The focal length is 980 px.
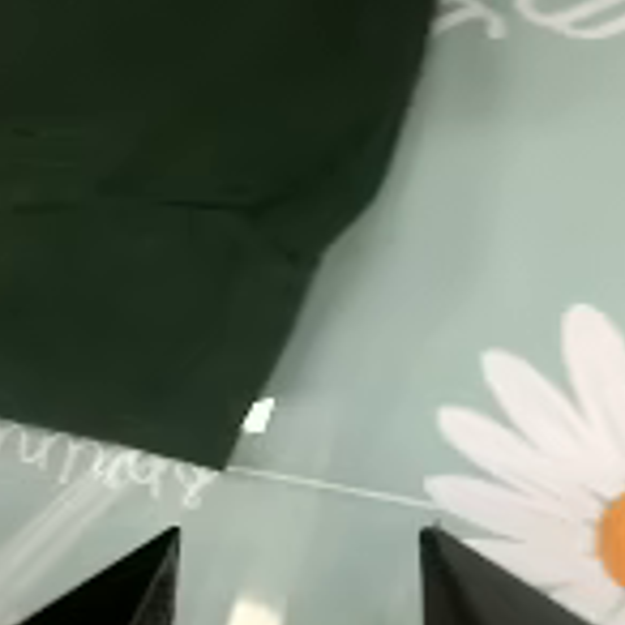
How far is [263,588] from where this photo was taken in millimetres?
313

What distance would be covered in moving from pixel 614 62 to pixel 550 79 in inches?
0.48

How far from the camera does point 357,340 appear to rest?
246 mm

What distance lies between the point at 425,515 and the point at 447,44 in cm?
12.7

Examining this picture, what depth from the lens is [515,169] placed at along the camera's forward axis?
8.12 inches

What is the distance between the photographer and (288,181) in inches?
8.78

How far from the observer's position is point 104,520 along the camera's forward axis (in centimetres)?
33.1

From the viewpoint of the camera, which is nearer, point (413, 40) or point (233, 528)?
point (413, 40)

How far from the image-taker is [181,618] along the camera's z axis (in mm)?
341

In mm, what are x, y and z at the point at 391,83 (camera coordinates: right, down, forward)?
(16, -47, 205)

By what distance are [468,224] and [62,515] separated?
0.197 m

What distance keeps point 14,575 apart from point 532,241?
0.854 feet

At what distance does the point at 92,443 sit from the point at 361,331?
0.114 m

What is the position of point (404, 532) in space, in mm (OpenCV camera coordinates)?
(26, 62, 273)

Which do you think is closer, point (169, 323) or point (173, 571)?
point (173, 571)

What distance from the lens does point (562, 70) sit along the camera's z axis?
0.193m

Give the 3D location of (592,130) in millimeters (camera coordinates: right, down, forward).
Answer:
(55, -36, 196)

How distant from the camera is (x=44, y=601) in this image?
374 mm

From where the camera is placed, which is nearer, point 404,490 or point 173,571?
point 173,571

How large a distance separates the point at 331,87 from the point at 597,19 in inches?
2.14

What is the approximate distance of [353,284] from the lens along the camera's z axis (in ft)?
0.781
